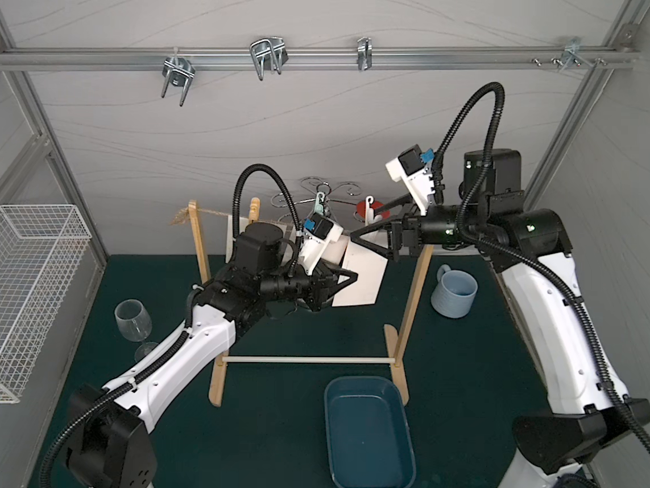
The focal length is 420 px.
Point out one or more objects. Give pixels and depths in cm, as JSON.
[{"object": "aluminium crossbar", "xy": [575, 56], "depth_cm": 78.3}]
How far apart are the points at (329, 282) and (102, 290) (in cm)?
77.9
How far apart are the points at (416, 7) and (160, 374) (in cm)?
79.0
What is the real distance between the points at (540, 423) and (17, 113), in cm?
110.1
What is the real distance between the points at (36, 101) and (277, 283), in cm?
69.7
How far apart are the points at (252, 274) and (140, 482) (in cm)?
30.0
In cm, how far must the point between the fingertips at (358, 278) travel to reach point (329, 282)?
9.8
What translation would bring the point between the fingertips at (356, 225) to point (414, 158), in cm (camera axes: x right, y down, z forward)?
6.2, -7.5, -10.1
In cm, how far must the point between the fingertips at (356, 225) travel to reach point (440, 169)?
14.9
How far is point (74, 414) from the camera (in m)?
0.46
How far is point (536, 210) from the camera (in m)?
0.51
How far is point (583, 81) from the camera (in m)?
0.89
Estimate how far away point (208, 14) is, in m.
0.78
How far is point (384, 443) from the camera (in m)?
0.88
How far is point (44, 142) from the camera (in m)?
0.94
